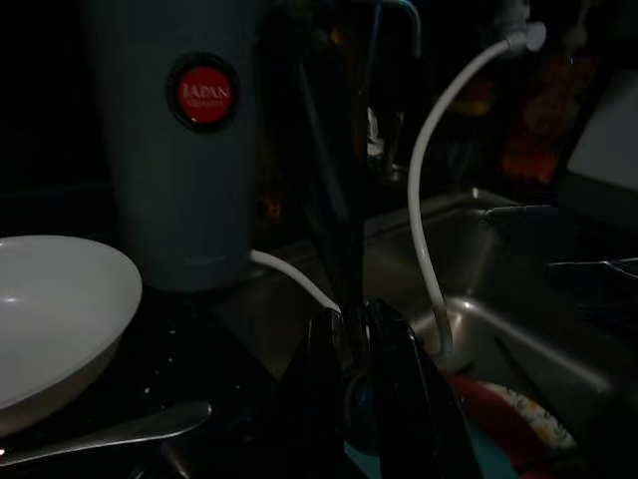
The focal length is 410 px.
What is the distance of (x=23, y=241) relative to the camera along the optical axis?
25.8 centimetres

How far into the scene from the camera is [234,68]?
0.825ft

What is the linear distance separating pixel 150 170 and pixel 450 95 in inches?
11.01

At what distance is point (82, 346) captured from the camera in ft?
0.797

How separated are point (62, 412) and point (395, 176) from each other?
1.491 feet

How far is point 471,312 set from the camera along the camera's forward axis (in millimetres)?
643

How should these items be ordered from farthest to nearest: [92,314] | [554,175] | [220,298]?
[554,175], [220,298], [92,314]

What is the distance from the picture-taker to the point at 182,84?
0.237 meters

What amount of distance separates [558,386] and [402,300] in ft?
0.806

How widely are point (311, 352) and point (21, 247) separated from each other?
257 millimetres

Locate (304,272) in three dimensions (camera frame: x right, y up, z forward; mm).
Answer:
(-19, -33, 406)

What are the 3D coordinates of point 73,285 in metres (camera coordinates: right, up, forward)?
(-0.159, -0.029, 0.255)

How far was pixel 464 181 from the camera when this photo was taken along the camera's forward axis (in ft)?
2.079

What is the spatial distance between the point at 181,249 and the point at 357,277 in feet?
0.731

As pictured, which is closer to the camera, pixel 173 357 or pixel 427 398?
pixel 427 398

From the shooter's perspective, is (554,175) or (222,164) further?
(554,175)

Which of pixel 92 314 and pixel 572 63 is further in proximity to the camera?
pixel 572 63

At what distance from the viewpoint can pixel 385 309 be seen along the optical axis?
0.098 m

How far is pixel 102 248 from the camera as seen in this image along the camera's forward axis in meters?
0.259

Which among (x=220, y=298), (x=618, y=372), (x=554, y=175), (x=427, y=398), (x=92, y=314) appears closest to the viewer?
(x=427, y=398)

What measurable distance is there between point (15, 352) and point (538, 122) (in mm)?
699

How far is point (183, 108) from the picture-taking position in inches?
9.57

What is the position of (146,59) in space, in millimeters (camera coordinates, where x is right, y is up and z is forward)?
(-101, 103, 227)
